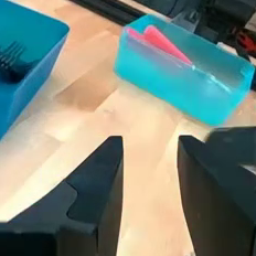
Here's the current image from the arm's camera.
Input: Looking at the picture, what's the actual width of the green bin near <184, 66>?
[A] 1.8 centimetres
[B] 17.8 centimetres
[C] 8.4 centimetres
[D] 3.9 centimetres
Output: [B] 17.8 centimetres
